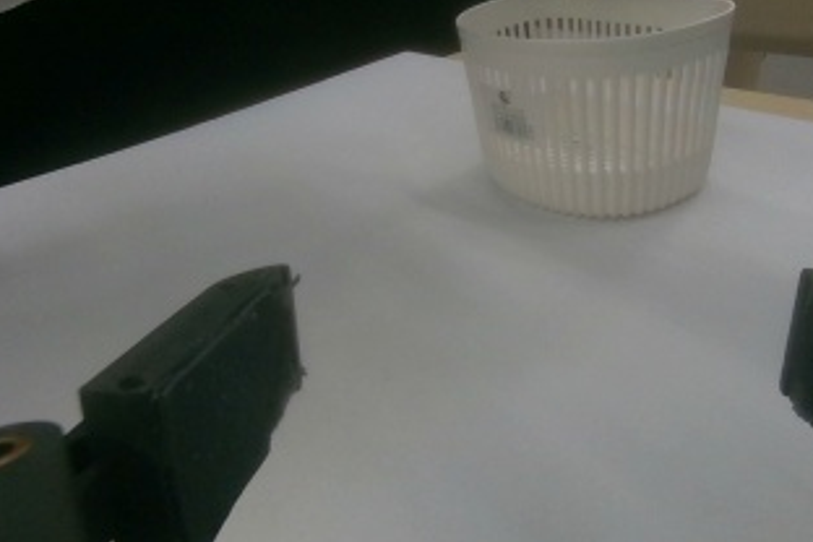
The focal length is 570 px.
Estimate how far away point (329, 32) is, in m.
0.715
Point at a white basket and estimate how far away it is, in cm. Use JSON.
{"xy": [592, 61], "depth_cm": 27.2}
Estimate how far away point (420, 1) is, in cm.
80.5
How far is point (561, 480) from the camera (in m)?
0.192
